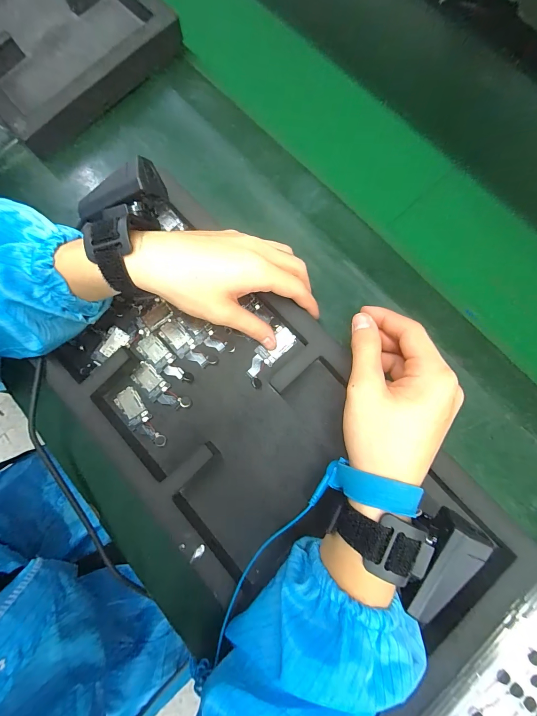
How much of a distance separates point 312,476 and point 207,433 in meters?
0.10

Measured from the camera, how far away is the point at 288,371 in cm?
28.1

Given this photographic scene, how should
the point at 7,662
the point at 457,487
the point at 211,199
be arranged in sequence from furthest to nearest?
the point at 211,199, the point at 457,487, the point at 7,662

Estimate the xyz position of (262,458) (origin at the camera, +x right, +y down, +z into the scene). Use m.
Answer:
(-0.005, 0.093, 0.288)

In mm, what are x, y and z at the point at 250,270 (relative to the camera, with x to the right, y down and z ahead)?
(-14, -67, 239)

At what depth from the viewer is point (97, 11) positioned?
37.7 cm

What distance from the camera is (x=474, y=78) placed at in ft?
1.44

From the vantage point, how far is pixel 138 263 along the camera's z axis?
0.760 ft

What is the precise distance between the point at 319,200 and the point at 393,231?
0.09 m

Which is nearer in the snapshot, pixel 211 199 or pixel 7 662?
pixel 7 662

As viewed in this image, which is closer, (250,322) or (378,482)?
(378,482)

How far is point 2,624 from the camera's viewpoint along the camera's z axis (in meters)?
0.18

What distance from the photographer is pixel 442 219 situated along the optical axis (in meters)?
0.34

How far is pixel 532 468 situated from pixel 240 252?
317 mm

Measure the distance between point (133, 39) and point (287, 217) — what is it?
28.0 cm

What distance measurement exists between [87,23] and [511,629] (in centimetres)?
75.0

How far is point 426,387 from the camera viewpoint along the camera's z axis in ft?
0.64

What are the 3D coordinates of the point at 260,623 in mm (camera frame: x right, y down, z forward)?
(-5, 182, 214)

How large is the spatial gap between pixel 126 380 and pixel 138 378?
12mm

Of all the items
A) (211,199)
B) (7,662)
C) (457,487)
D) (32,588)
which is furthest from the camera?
(211,199)

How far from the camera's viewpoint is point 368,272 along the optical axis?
12.59 inches

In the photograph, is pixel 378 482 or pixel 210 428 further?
pixel 210 428

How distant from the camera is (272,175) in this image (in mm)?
349
